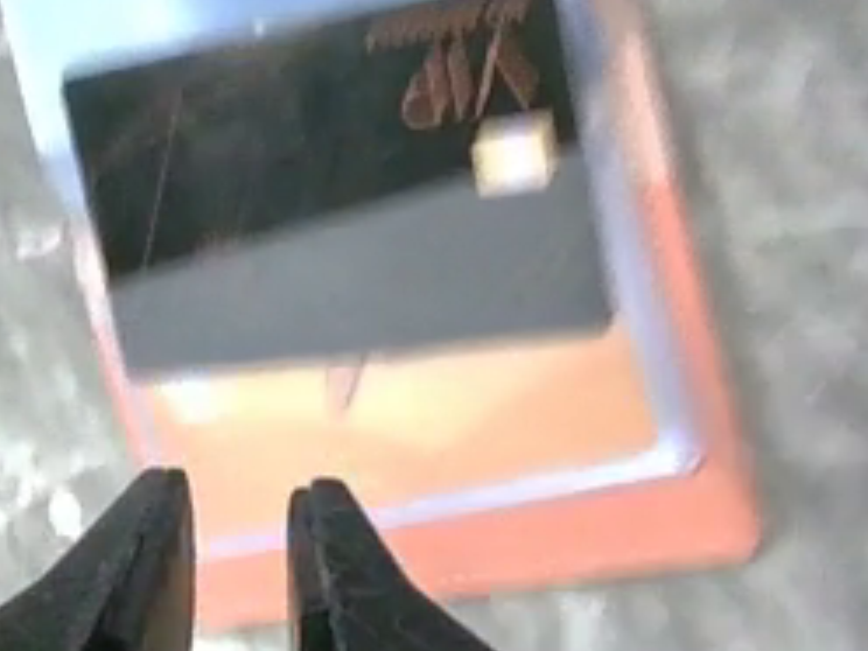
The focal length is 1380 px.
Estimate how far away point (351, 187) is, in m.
0.226
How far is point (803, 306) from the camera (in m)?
0.201
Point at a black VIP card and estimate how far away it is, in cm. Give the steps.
Location: (348, 183)
Edges: (306, 30), (371, 353)
Span in pixels = √((371 − 306)² + (353 − 30)²) = 329 px
Real span ≈ 5.4 cm
Depth = focal length × real span / span in pixels = 1380 × 5.4 / 329 = 22.7 cm
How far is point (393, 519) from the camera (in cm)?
23.5
